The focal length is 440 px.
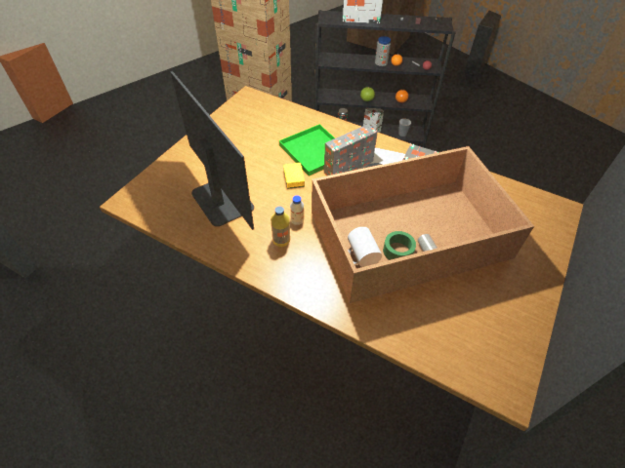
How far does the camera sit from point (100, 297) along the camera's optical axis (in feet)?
7.594

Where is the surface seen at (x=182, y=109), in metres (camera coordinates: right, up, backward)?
(-0.462, 0.441, -1.559)

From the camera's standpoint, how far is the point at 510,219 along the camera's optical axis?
145.5 centimetres

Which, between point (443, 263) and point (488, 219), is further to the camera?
point (488, 219)

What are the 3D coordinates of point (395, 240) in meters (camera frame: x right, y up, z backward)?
(0.285, -0.022, -1.519)

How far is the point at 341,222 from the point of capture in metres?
1.586

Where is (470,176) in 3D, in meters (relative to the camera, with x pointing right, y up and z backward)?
(0.582, 0.211, -1.621)

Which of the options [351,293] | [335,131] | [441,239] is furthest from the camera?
[335,131]

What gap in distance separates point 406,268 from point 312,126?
89.7 cm

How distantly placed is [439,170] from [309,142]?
1.836 ft

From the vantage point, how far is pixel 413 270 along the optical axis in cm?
134.4

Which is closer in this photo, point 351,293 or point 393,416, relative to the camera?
point 351,293

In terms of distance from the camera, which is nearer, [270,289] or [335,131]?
[270,289]

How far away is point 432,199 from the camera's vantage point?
1.666 meters

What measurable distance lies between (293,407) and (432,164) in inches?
47.79

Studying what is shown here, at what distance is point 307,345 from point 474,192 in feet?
3.549

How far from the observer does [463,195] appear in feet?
5.515

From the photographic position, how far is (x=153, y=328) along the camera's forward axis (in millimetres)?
2208

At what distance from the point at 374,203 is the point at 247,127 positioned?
2.263ft

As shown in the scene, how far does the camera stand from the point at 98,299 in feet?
7.569

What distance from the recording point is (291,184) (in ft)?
5.513

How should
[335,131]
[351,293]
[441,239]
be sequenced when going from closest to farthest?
[351,293] → [441,239] → [335,131]

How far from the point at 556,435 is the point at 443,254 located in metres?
1.199
